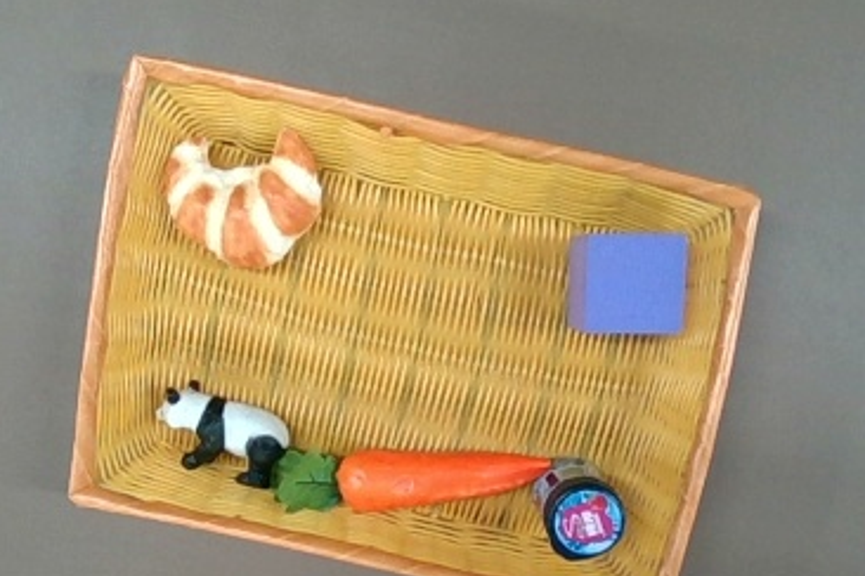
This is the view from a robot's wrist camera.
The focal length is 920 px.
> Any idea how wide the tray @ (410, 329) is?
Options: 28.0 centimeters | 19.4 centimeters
28.0 centimeters
